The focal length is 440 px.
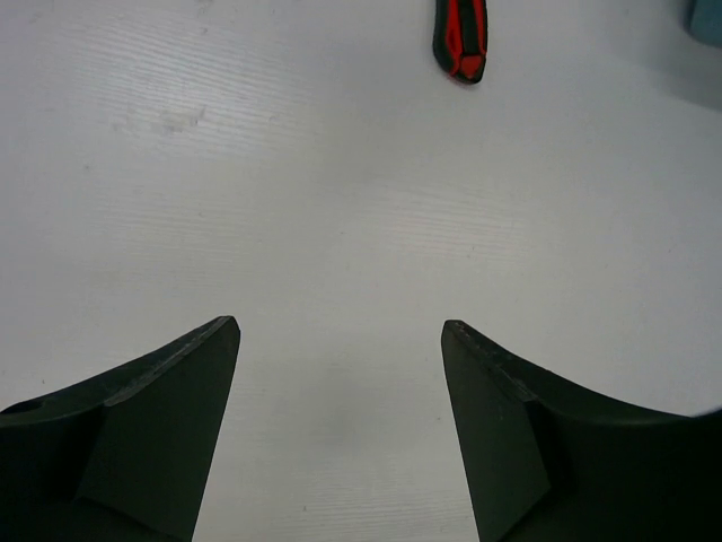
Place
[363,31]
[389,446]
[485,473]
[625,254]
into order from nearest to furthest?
[485,473]
[363,31]
[389,446]
[625,254]

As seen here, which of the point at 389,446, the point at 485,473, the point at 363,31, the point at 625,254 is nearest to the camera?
the point at 485,473

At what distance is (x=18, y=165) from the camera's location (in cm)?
27.7

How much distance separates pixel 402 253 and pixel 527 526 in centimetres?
27.0

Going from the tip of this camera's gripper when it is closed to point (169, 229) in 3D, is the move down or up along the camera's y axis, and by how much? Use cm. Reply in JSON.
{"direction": "up", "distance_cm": 5.0}

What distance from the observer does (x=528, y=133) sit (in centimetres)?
35.4

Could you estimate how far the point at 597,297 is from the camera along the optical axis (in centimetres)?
39.0

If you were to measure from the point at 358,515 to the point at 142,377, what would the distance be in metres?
0.327

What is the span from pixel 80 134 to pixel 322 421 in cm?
26.3

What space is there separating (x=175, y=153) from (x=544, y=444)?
0.295m

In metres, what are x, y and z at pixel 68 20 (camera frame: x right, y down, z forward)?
(-0.181, -0.161, 0.273)

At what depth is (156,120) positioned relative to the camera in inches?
11.48

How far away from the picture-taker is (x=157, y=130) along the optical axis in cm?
29.3

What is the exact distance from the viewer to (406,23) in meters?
0.321

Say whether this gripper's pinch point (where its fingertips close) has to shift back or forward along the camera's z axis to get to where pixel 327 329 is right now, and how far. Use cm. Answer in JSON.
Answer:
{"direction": "forward", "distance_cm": 18.8}

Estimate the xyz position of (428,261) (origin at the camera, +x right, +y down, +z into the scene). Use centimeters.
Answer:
(5.6, -1.3, 34.9)

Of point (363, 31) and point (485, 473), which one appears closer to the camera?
point (485, 473)

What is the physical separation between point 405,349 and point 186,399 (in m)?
0.262

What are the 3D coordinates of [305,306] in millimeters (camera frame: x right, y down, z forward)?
(-38, 21, 331)

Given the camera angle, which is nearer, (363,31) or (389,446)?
(363,31)

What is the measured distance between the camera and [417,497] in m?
0.374

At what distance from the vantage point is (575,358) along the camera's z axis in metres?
0.393

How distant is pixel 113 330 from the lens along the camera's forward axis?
30.2 centimetres

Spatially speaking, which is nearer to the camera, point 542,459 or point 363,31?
point 542,459

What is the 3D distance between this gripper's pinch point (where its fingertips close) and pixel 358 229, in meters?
0.191

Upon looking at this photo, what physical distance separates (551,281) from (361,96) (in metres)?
0.219

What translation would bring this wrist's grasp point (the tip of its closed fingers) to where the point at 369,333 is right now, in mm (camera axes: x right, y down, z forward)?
(16, 27, 196)
